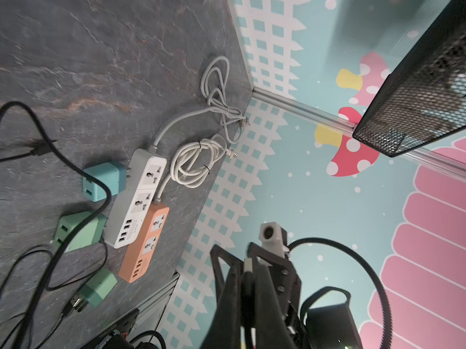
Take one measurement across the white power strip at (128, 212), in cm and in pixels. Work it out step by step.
Physical size ~ 15.8 cm
Edges: (114, 248), (152, 153)
Size in pixels = sqrt((152 - 114)**2 + (248 - 153)**2) = 102 px
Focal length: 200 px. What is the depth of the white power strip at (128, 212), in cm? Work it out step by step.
Depth = focal length * physical size / size in pixels = 200 * 15.8 / 102 = 31.0 cm
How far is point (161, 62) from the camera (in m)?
0.30
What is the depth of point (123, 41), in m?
0.24
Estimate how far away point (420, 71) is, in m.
0.20
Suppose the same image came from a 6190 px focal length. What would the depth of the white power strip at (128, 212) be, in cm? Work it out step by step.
Depth = focal length * physical size / size in pixels = 6190 * 15.8 / 102 = 958.8 cm
